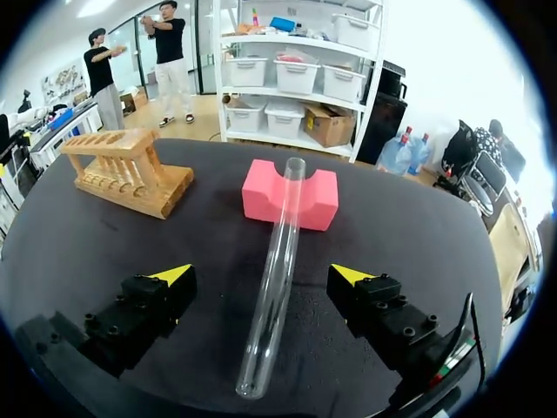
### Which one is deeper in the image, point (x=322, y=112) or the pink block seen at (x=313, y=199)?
point (x=322, y=112)

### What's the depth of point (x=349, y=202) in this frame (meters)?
0.193 metres

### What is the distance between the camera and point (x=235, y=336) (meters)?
0.103 metres

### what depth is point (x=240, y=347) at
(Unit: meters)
0.097 metres

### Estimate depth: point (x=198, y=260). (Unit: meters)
0.142 metres

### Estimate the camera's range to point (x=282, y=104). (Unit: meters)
1.392 metres

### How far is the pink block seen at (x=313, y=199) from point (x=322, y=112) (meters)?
1.323 metres

